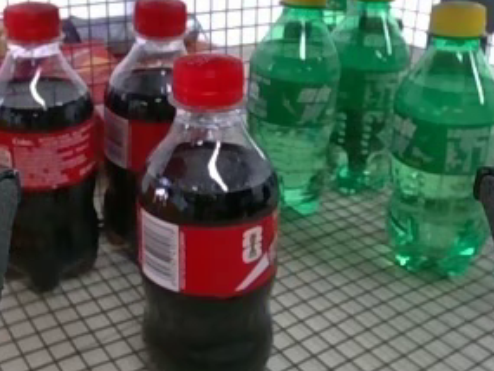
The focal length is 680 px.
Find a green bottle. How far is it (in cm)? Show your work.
Position in the image: (448, 123)
Opposite edges: (427, 268), (464, 2)
Span in the image = sqrt((464 - 427)^2 + (268 - 2)^2) = 269 px
True span: about 15.2 cm
Distance from the camera = focal length * true span / span in the image = 680 * 15.2 / 269 = 38.4 cm
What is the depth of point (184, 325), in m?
0.280
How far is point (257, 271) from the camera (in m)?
0.277
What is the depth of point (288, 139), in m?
0.427
